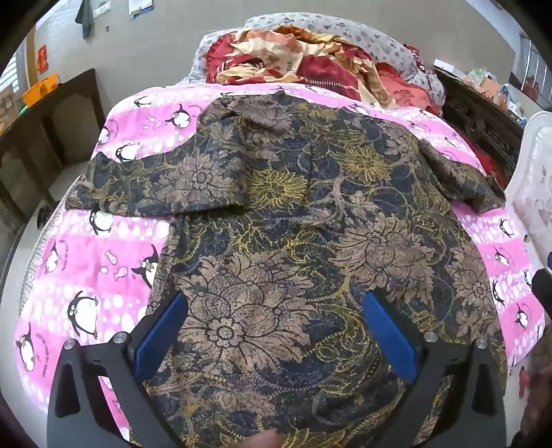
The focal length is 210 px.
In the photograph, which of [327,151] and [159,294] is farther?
[327,151]

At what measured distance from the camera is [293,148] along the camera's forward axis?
0.309m

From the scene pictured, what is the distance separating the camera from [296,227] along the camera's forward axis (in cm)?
23.4

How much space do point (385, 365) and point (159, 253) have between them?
0.256 meters

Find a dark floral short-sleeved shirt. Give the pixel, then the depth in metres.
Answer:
(292, 224), 0.235 metres

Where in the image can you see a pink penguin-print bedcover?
(86,269)

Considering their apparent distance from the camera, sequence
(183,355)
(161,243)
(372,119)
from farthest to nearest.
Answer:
(372,119)
(161,243)
(183,355)

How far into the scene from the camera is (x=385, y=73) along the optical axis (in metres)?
0.694

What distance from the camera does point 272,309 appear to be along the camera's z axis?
0.597ft

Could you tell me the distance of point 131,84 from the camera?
3.047ft

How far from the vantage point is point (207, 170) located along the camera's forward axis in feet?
0.808

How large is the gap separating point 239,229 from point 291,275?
76mm

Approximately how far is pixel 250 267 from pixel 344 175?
7.57 inches

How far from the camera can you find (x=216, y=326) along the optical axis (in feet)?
0.558

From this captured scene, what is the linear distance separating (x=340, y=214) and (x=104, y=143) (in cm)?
45.0

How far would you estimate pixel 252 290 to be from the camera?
0.191 m

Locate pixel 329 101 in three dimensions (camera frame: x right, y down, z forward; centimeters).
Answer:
(12.2, -29.9, 41.4)

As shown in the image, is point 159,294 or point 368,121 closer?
point 159,294

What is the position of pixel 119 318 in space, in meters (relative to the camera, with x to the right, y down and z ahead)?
(-0.157, 0.088, 0.156)
